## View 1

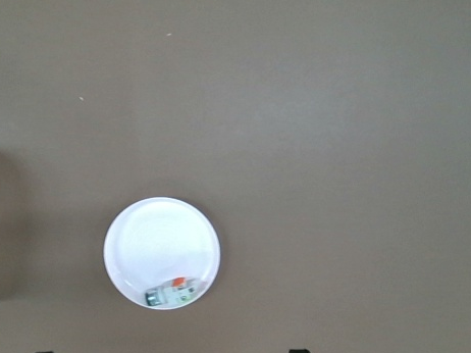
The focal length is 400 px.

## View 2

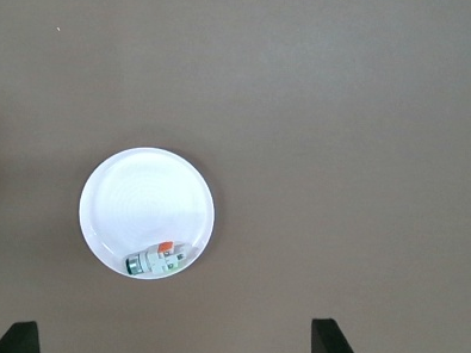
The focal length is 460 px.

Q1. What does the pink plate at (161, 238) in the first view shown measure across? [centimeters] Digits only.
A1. 18.6

